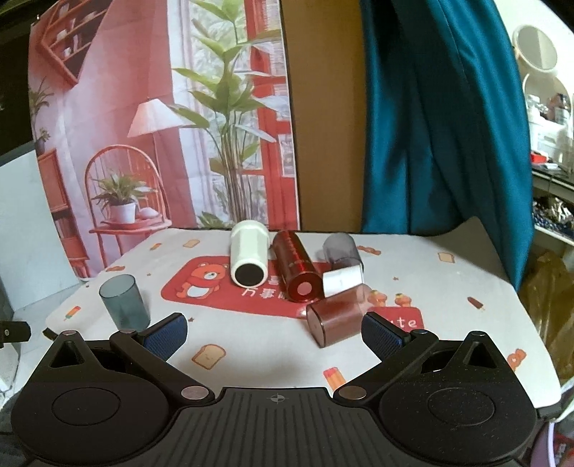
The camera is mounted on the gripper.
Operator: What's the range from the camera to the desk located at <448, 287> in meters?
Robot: The camera is 0.428 m from the desk located at <448, 287>.
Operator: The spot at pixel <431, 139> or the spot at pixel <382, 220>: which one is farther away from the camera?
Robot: The more distant is the spot at pixel <382, 220>.
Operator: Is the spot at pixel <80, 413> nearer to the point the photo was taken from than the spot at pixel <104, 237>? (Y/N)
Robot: Y
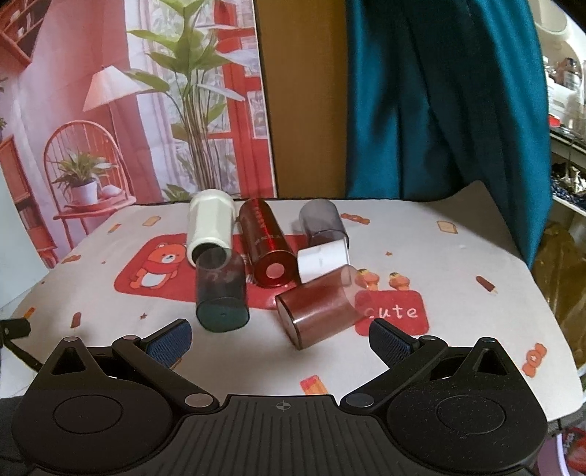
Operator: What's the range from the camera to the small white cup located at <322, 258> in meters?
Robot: The camera is 0.342 m from the small white cup located at <322, 258>.
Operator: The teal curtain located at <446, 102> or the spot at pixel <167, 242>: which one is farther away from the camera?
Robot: The more distant is the spot at pixel <167, 242>.
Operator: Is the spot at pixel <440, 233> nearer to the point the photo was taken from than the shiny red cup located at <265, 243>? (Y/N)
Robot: N
